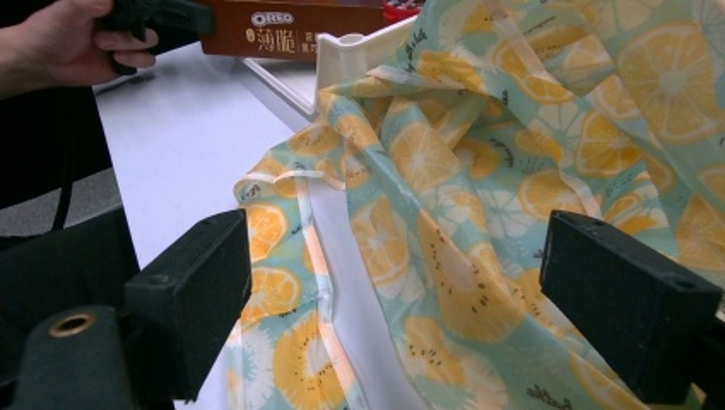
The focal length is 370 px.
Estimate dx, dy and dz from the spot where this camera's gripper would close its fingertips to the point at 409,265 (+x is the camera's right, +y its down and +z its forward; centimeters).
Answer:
(1.2, 1.8, 5.0)

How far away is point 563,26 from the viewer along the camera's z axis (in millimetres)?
213

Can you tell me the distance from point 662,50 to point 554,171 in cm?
8.5

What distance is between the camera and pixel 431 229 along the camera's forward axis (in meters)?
0.13

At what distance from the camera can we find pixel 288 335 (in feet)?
0.61

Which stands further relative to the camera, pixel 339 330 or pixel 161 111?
pixel 161 111

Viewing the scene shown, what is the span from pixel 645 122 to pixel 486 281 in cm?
14.9

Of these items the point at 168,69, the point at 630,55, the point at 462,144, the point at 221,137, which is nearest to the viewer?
the point at 630,55

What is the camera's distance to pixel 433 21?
19.8 cm

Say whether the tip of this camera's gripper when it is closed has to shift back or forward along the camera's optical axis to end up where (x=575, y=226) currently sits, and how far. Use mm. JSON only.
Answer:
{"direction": "back", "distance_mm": 26}

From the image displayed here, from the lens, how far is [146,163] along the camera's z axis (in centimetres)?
31.7

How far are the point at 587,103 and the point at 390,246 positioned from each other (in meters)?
0.14

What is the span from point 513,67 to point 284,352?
19.4cm

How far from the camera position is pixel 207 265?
74mm

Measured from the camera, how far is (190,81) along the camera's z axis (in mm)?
417

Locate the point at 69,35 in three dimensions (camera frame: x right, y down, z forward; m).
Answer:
(-0.277, -0.162, 0.350)

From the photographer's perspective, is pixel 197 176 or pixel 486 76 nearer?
pixel 486 76

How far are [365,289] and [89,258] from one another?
0.30m

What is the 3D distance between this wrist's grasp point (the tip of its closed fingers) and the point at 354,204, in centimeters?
9.3

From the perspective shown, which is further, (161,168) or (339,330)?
(161,168)

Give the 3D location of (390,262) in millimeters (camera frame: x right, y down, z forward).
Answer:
(14, 26, 170)

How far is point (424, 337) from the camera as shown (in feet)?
0.47

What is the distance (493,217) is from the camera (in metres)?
0.23

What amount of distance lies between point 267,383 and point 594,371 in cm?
13.3

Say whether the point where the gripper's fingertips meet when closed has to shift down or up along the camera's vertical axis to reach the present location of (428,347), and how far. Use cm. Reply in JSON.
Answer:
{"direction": "down", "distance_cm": 4.7}

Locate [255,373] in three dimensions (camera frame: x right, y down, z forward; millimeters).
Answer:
(-50, 79, 175)

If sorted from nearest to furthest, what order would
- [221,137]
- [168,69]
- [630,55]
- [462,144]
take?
[630,55] < [462,144] < [221,137] < [168,69]
